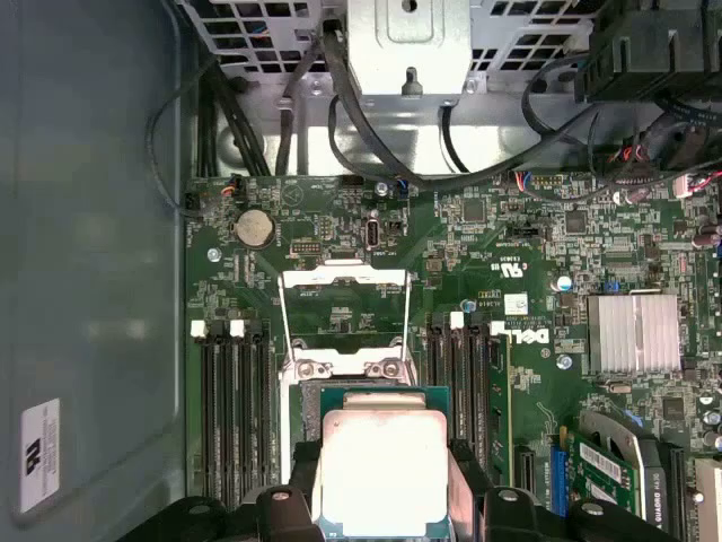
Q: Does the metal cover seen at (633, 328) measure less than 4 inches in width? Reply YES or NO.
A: YES
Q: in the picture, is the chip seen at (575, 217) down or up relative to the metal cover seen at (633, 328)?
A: Up
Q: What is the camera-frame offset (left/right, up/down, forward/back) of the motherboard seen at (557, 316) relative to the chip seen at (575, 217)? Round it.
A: Left by 0 inches; down by 2 inches; back by 0 inches
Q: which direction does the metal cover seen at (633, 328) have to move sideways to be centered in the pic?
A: Left
